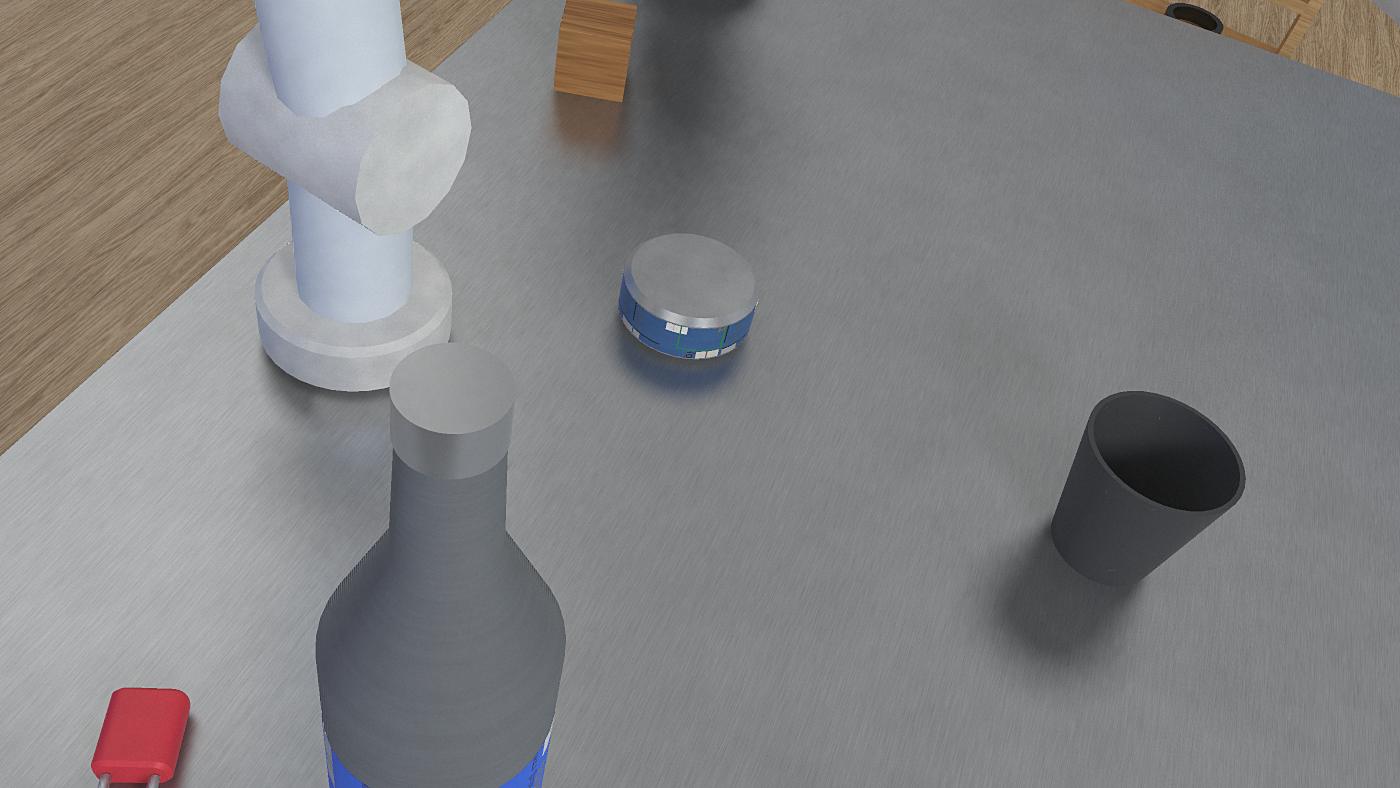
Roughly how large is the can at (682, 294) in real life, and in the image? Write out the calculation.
Real span ≈ 8.2 cm
Endpoints: (622, 283), (755, 309)
Span in the image = √((755 - 622)² + (309 - 283)²) = 136 px
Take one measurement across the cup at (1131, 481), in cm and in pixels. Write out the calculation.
Real span ≈ 10.8 cm
Endpoints: (1054, 544), (1209, 419)
Span in the image = √((1209 - 1054)² + (544 - 419)²) = 199 px
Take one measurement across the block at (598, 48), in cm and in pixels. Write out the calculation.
Real span ≈ 5.2 cm
Endpoints: (558, 42), (629, 53)
Span in the image = √((629 - 558)² + (53 - 42)²) = 72 px
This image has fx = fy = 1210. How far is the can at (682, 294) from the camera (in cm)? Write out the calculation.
Depth = focal length × real span / span in the image = 1210 × 8.2 / 136 = 73.0 cm
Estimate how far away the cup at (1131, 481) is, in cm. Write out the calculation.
Depth = focal length × real span / span in the image = 1210 × 10.8 / 199 = 65.7 cm
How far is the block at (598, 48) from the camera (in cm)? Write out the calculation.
Depth = focal length × real span / span in the image = 1210 × 5.2 / 72 = 87.4 cm
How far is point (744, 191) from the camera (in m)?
0.86
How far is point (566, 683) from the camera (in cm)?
57.8
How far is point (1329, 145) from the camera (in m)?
1.06
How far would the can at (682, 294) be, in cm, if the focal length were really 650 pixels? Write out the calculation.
Depth = focal length × real span / span in the image = 650 × 8.2 / 136 = 39.2 cm
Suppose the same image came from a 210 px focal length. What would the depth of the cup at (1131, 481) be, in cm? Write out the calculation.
Depth = focal length × real span / span in the image = 210 × 10.8 / 199 = 11.4 cm
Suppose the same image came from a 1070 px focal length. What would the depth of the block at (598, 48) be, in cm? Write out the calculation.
Depth = focal length × real span / span in the image = 1070 × 5.2 / 72 = 77.3 cm
